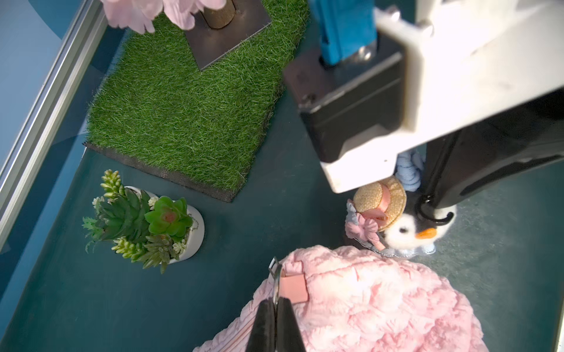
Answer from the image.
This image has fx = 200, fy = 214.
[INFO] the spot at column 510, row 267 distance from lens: 0.201 metres
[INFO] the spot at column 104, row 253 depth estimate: 0.325 metres
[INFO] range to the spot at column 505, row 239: 0.205 metres
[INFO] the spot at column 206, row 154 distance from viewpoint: 0.305 metres
